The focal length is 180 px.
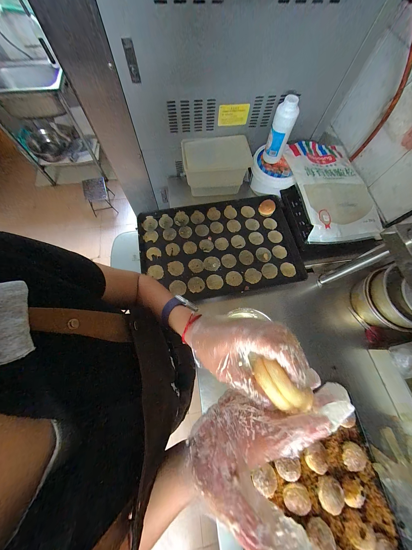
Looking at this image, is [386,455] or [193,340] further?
[386,455]

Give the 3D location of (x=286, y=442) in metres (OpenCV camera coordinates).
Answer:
(0.070, 0.145, 0.157)

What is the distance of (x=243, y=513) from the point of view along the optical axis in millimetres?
144

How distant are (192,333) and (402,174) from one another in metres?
0.960

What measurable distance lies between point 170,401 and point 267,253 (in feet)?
1.954

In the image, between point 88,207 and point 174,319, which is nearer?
point 174,319

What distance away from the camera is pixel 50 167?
1658 mm

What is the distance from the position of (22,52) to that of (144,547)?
7.392ft

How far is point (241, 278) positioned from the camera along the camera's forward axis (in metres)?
0.679

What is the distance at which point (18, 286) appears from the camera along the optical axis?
0.489ft

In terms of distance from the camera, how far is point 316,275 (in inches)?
28.41

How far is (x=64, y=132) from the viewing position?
1.557 m

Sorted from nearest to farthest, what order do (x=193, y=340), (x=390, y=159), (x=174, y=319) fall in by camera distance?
(x=193, y=340) < (x=174, y=319) < (x=390, y=159)

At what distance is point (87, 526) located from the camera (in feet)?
0.511

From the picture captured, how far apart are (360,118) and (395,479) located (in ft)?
4.054

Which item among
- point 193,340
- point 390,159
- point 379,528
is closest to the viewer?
point 193,340

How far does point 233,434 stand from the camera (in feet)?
0.625

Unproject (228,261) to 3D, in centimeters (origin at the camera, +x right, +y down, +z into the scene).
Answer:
(8.8, -5.3, 70.1)

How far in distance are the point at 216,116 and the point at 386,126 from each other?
632mm

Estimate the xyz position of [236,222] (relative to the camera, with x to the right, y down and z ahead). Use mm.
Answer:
(129, -223, 781)

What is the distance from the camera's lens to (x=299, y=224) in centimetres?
73.2

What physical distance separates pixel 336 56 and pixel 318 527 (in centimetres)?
134.0

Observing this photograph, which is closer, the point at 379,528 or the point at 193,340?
the point at 193,340
